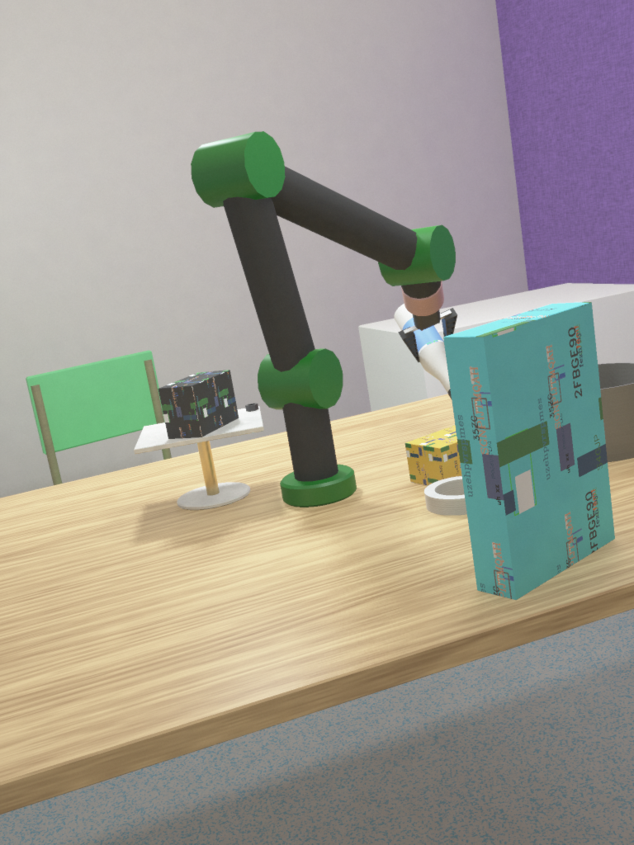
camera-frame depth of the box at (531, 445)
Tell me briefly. About 0.98m.
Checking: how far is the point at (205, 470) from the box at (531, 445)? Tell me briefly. Approximately 0.70m.
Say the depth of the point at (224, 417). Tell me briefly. It's about 1.50m away.
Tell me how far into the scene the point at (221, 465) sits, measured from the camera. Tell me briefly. It's about 1.77m away.
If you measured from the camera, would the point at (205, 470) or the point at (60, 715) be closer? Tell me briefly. the point at (60, 715)
